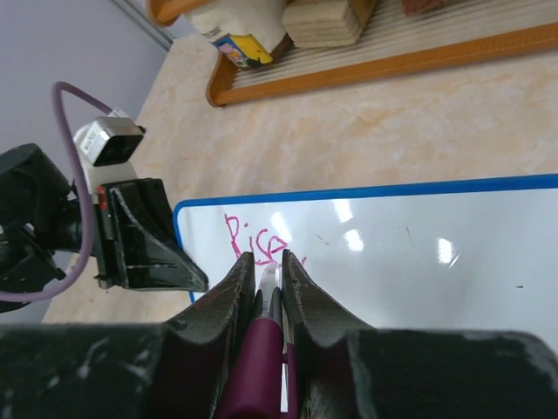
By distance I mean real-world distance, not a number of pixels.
What distance separates pixel (134, 285) from pixel (23, 130)?
52.2 centimetres
Which is farther away in this picture, pixel (520, 70) or pixel (138, 83)?
pixel (138, 83)
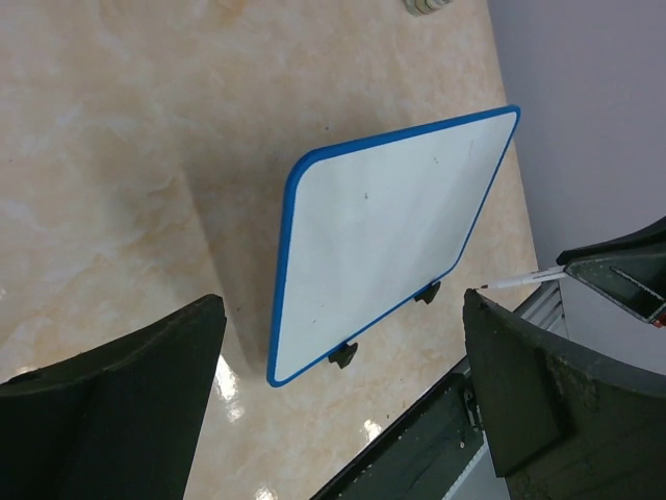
What distance separates pixel (285, 254) from pixel (88, 416)?
18.1 centimetres
Which is farther away in this picture, pixel (29, 449) or pixel (455, 475)?
pixel (455, 475)
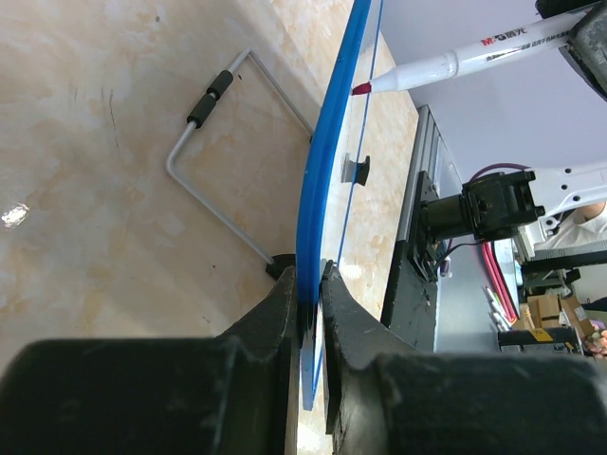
What distance separates pixel (575, 133) from pixel (547, 143)?
4.8 centimetres
Which is farther away in this picture, pixel (442, 366) or pixel (575, 133)?
pixel (575, 133)
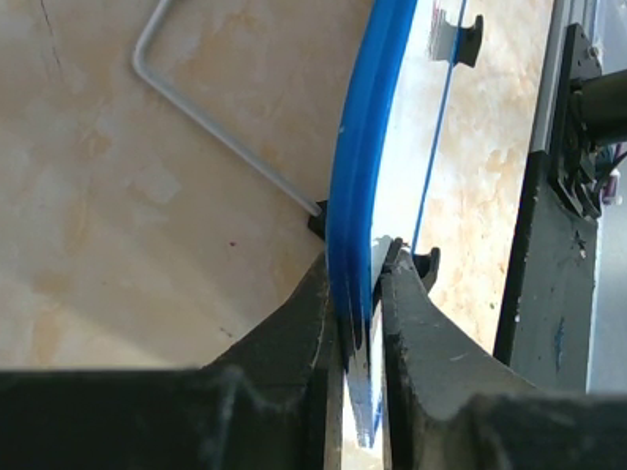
What distance separates pixel (95, 123) from pixel (87, 35)?
3.0 centimetres
Which is farther away in this picture, pixel (567, 341) or pixel (95, 123)?
pixel (567, 341)
